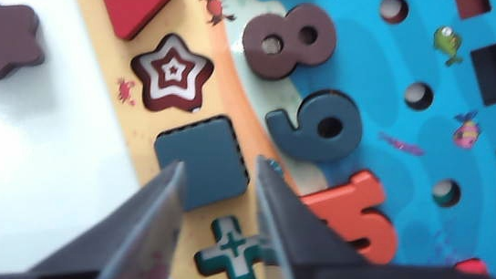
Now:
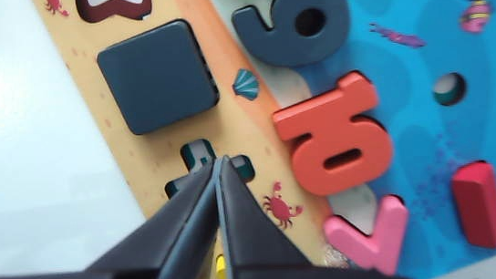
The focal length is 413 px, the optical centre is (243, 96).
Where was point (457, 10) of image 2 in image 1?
[450, 128]
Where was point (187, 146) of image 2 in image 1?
[217, 221]
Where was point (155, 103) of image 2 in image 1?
[196, 183]
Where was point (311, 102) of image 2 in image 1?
[327, 193]
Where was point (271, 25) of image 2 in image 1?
[296, 126]
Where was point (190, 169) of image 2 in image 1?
[217, 241]
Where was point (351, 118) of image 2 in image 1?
[362, 211]
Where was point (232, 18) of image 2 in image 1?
[265, 118]
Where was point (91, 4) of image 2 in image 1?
[153, 97]
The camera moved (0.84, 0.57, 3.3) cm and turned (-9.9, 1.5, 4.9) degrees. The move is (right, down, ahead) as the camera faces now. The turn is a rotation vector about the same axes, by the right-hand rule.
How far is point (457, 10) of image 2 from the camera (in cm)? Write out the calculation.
In image 1: (450, 128)
Lens distortion: small
With the camera's turn undone = (450, 128) rotated by (9.9, -1.5, -4.9) degrees = (437, 39)
Shift in y = 39 - 10 = 29 px
Pixels from centre = 39 - 96 = -57 px
Depth = (focal length * move down - pixels from centre * move ahead) / shift = (413 * 0.57 - (-57) * 3.3) / 29 = (235.41 - (-188.1)) / 29 = 423.51 / 29 = 14.6 cm
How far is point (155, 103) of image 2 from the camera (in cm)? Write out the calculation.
In image 1: (196, 183)
Lens distortion: small
With the camera's turn undone = (196, 183) rotated by (9.9, -1.5, -4.9) degrees = (191, 115)
Shift in x = 191 - 155 = 36 px
Pixels from centre = 191 - 243 = -52 px
Depth = (focal length * move right - pixels from centre * move ahead) / shift = (413 * 0.84 - (-52) * 3.3) / 36 = (346.92 - (-171.6)) / 36 = 518.52 / 36 = 14.4 cm
